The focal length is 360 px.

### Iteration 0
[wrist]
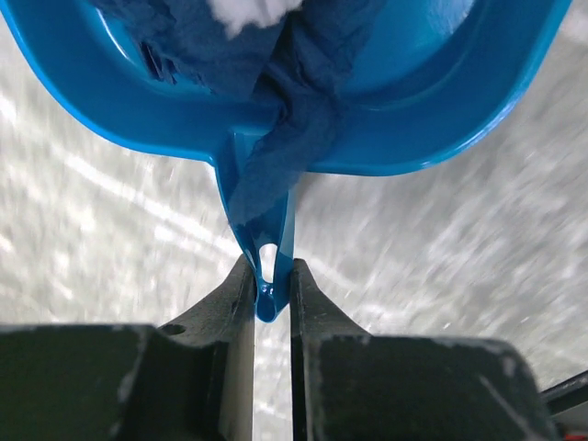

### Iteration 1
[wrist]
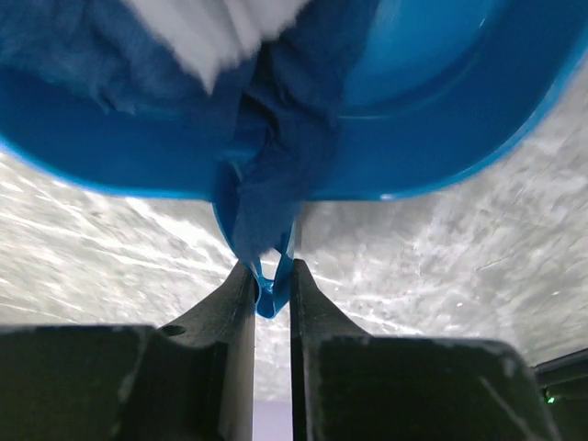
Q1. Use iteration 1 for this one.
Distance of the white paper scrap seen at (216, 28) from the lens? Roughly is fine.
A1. 69 millimeters.

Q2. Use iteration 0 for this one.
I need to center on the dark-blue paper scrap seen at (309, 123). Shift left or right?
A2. Right.

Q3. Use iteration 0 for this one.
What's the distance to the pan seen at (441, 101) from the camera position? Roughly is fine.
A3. 95 millimeters.

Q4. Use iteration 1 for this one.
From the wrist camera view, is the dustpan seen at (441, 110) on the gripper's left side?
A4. No.

